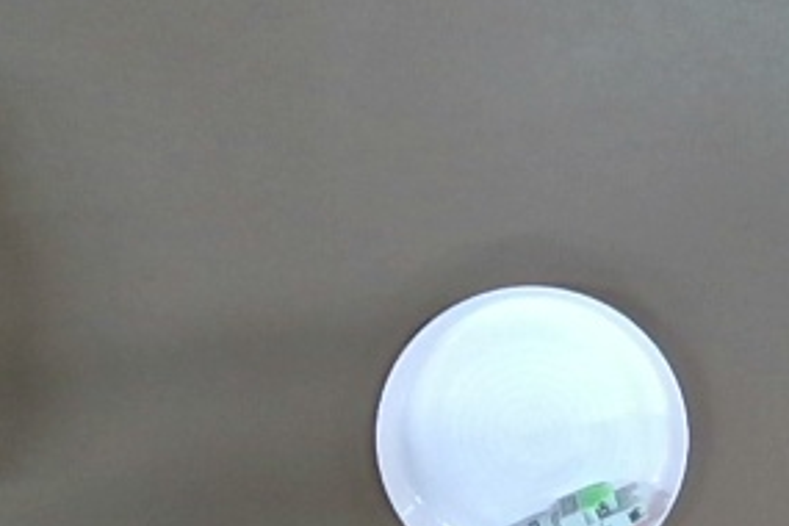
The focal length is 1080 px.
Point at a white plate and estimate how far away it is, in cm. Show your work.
Pixel: (499, 408)
Edges: (375, 438), (687, 438)
Size in the image = 687 − 375 = 312 px
True size ≈ 18.5 cm
Depth = focal length × true size / size in the image = 1080 × 18.5 / 312 = 64.0 cm
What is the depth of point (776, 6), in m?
0.61
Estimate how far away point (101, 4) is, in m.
0.62
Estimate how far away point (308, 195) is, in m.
0.63
